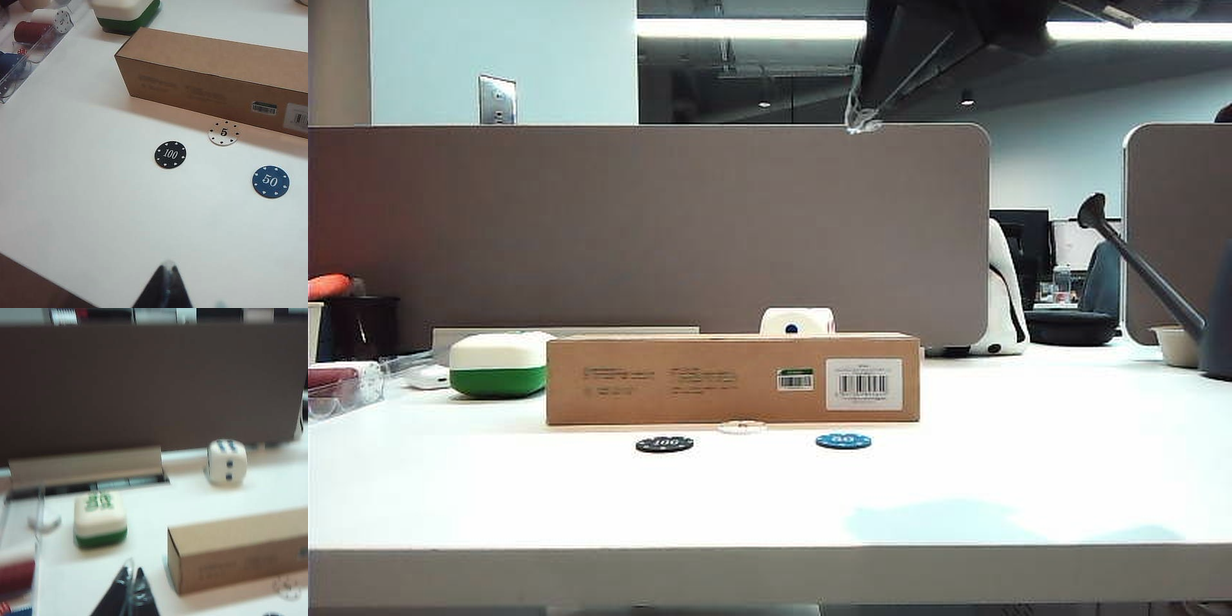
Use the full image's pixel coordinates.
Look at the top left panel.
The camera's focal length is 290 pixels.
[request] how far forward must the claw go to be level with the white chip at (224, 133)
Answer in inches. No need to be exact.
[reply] The white chip at (224, 133) is 10 in ahead.
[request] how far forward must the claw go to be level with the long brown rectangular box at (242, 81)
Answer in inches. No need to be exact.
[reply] The long brown rectangular box at (242, 81) is 10 in ahead.
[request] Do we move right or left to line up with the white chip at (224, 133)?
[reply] That's right.
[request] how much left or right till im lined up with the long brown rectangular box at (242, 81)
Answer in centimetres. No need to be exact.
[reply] About 6 cm to the right.
